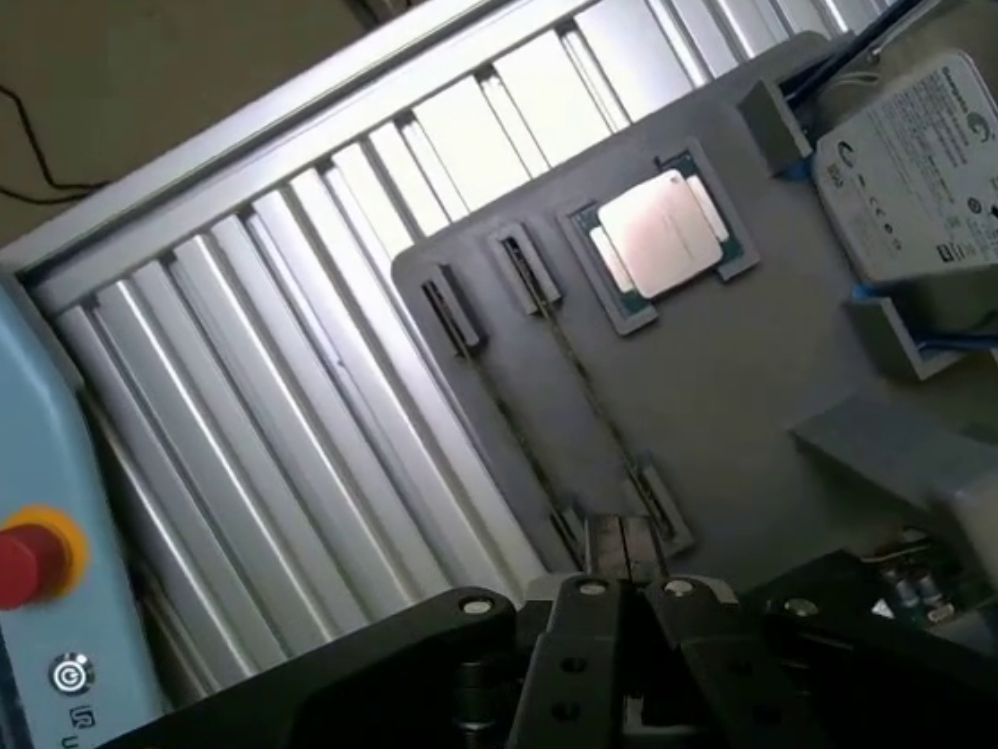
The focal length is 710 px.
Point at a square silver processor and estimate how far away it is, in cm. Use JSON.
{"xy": [660, 237], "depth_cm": 28.1}
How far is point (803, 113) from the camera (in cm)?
26.8
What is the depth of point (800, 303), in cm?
29.5
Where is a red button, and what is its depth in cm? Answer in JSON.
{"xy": [31, 556], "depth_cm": 25.3}
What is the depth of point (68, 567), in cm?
27.1
